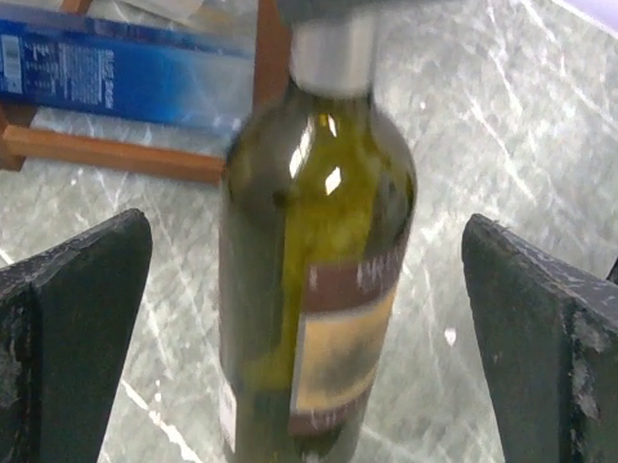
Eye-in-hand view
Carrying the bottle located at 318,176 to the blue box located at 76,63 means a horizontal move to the left in the frame.
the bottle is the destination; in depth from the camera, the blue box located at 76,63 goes closer
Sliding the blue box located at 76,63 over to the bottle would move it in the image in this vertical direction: down.
